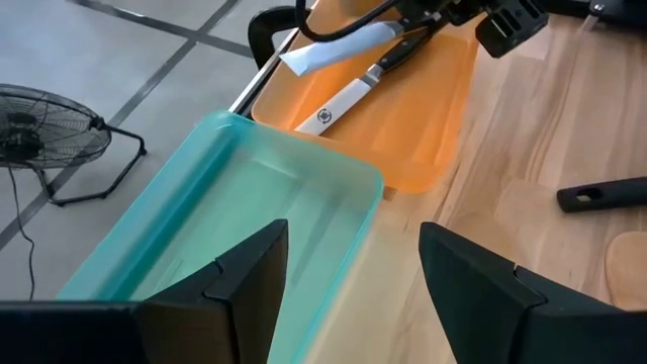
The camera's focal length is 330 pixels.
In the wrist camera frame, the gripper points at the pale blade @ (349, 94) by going up.
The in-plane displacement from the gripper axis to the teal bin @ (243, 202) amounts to 9.7 cm to the left and 7.8 cm down.
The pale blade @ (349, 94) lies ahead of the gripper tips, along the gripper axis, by 29.9 cm.
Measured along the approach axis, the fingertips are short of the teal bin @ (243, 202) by 21.8 cm.
